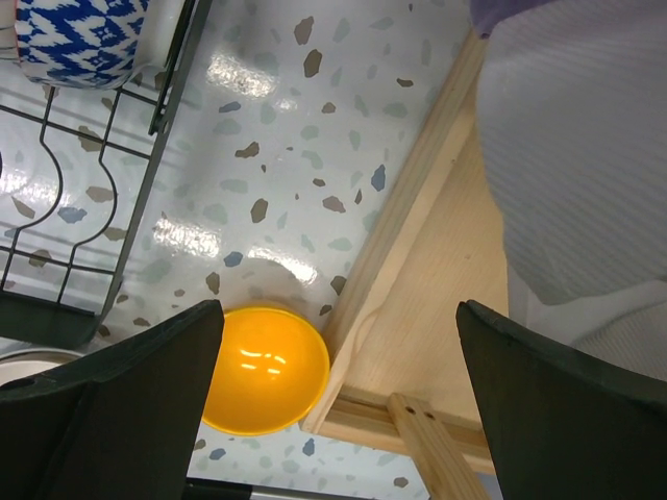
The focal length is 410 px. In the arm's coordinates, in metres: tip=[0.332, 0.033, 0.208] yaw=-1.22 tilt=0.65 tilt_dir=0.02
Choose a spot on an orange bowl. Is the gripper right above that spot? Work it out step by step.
Orange bowl: pixel (272, 367)
Going straight down, the gripper lands at: (282, 215)
Gap right in the image ~ -0.014 m
Gap up in the image ~ -0.125 m
Image right, in the arm's axes = (cos(yaw), sin(yaw)) = (cos(-1.22), sin(-1.22)) = (0.344, -0.939)
Image up, in the arm's axes = (-sin(yaw), cos(yaw)) = (0.939, 0.344)
Move = gap right * image right + gap up * image up = -0.014 * (0.344, -0.939) + (-0.125) * (0.939, 0.344) = (-0.122, -0.030) m
Goal = tip + move = (0.332, 0.033) + (-0.122, -0.030) = (0.210, 0.003) m
Length of the move = sqrt((-0.122)**2 + (-0.030)**2) = 0.126 m
Lined up (within 0.02 m)? 0.126 >= 0.02, so no
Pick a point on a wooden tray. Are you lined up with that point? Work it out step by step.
Wooden tray: pixel (431, 255)
Going straight down, the gripper lands at: (282, 215)
Gap right in the image ~ 0.133 m
Gap up in the image ~ -0.040 m
Image right, in the arm's axes = (cos(yaw), sin(yaw)) = (cos(-1.22), sin(-1.22)) = (0.344, -0.939)
Image up, in the arm's axes = (-sin(yaw), cos(yaw)) = (0.939, 0.344)
Move = gap right * image right + gap up * image up = 0.133 * (0.344, -0.939) + (-0.040) * (0.939, 0.344) = (0.008, -0.139) m
Goal = tip + move = (0.332, 0.033) + (0.008, -0.139) = (0.340, -0.106) m
Length of the move = sqrt(0.008**2 + (-0.139)**2) = 0.139 m
Lined up (within 0.02 m)? 0.139 >= 0.02, so no
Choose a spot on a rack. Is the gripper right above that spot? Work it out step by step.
Rack: pixel (35, 320)
Going straight down, the gripper lands at: (282, 215)
Gap right in the image ~ -0.178 m
Gap up in the image ~ -0.064 m
Image right, in the arm's axes = (cos(yaw), sin(yaw)) = (cos(-1.22), sin(-1.22)) = (0.344, -0.939)
Image up, in the arm's axes = (-sin(yaw), cos(yaw)) = (0.939, 0.344)
Move = gap right * image right + gap up * image up = -0.178 * (0.344, -0.939) + (-0.064) * (0.939, 0.344) = (-0.121, 0.145) m
Goal = tip + move = (0.332, 0.033) + (-0.121, 0.145) = (0.211, 0.178) m
Length of the move = sqrt((-0.121)**2 + 0.145**2) = 0.189 m
Lined up (within 0.02 m)? 0.189 >= 0.02, so no
